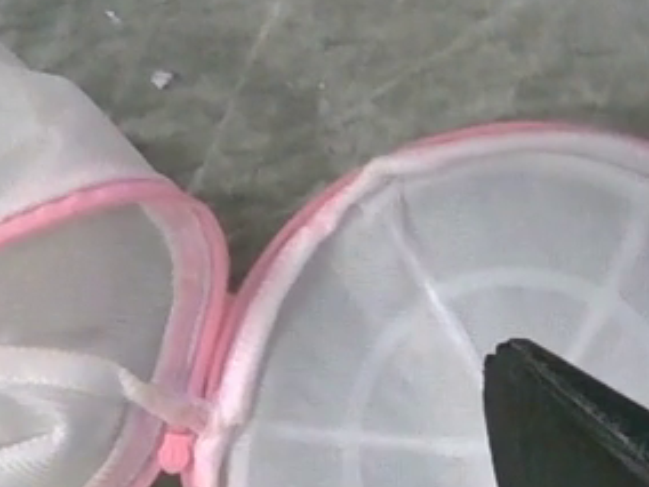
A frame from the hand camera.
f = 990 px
depth diff the surface at (172,385) - the surface at (581,408): 14 centimetres
the surface at (481,424) / the surface at (526,10) distance: 11 centimetres
measured distance the surface at (165,403) to the surface at (305,94): 10 centimetres
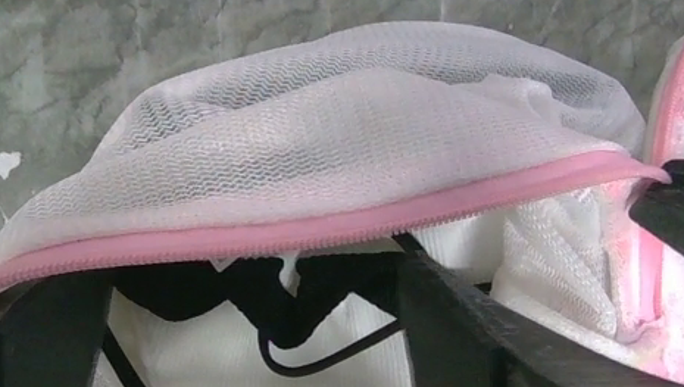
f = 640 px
depth diff the surface at (197,302) - the surface at (483,348): 7 centimetres
the surface at (241,16) / the surface at (483,348) distance: 13 centimetres
measured distance the surface at (306,164) to the surface at (44,177): 11 centimetres
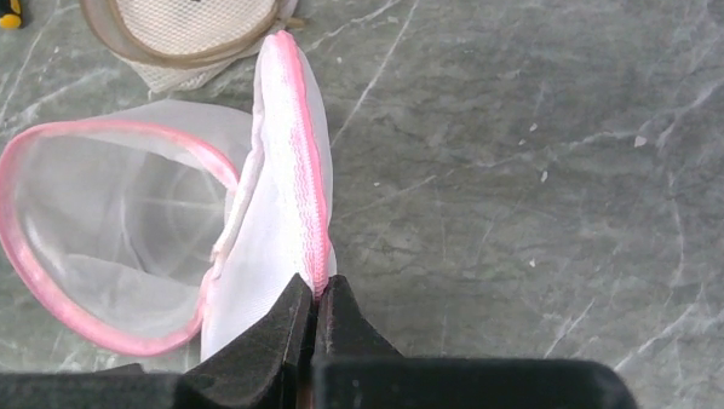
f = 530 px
the surface at (720,4) / the surface at (276,373) distance: 47 centimetres
measured distance the surface at (137,173) to the surface at (179,253): 7 centimetres
